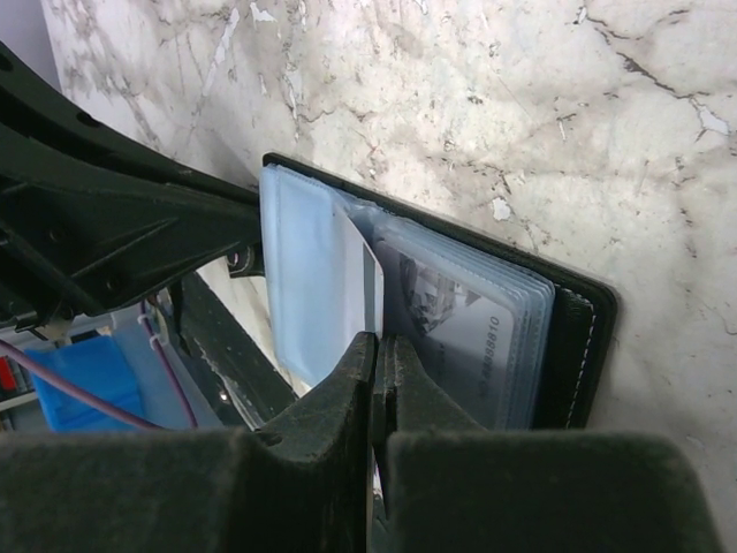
Measured from the camera, the point at (x=441, y=123) is 0.131 meters away.
The depth of the point at (x=70, y=201) is 0.196 meters.
In terms of distance to the camera, between the point at (x=525, y=414) and the point at (x=644, y=315) the larger belongs to the point at (x=525, y=414).
Looking at the point at (x=304, y=220) and the point at (x=9, y=408), what sits nearer the lens is the point at (x=304, y=220).
As the crow flies, the point at (x=9, y=408) to the point at (x=70, y=201) is 2.670 meters.
From the viewpoint of this photo, the point at (x=379, y=406) is 0.089 meters away.
